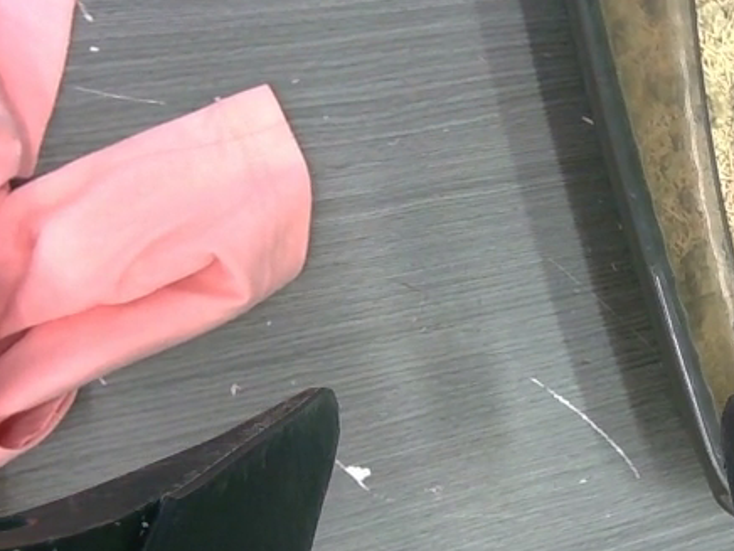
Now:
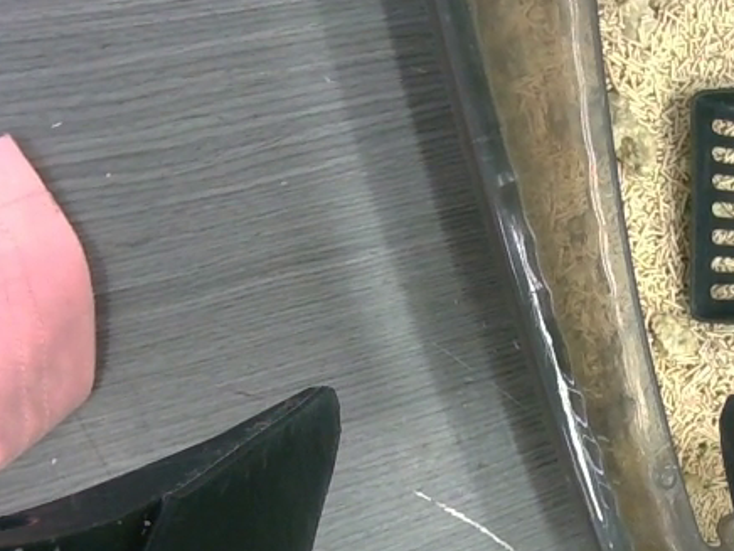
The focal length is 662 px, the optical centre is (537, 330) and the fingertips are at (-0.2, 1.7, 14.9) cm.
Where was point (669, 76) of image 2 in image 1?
out of view
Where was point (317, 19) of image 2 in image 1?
[475, 16]
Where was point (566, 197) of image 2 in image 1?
[658, 140]
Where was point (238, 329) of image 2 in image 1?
[405, 235]
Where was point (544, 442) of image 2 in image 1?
[634, 348]
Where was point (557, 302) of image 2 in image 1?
[656, 214]
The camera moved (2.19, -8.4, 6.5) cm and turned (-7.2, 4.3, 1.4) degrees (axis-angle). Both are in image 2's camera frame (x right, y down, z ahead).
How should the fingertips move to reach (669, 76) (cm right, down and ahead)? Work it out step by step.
Same point in image 1: out of view, so can't triangulate
Depth ~ 27.3 cm
Right of the camera = (x - centre x) * depth / focal length = (669 - 537) * 27.3 / 662 = 5.4 cm
Down from the camera = (y - centre y) * depth / focal length = (76 - 330) * 27.3 / 662 = -10.5 cm
Offset = (right, down, depth) - fingertips = (5.4, -10.5, 27.3) - (-0.2, 1.7, 14.9) = (5.6, -12.2, 12.4) cm
Between the fingers? no
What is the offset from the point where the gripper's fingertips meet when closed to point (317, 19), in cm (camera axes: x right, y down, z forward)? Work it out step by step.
Same point in image 1: (475, 16)
Lens distortion: small
Without the rotation = (475, 16) rotated by (7.2, -4.3, -1.4) degrees = (409, -95)
Disparity in y = -95 - 19 = -114 px
Pixels from centre = -95 - 330 = -425 px
Depth = (focal length * move down - pixels from centre * move ahead) / disparity = (662 * (-8.4) - (-425) * 6.5) / (-114) = (-5560.8 - (-2762.5)) / (-114) = -2798.3 / (-114) = 24.5 cm
Right of the camera ~ -8.3 cm
Down from the camera ~ -11.7 cm
Offset = (right, down, depth) - fingertips = (-8.3, -11.7, 24.5) - (-0.2, 1.7, 14.9) = (-8.1, -13.4, 9.6) cm
Between the fingers? no
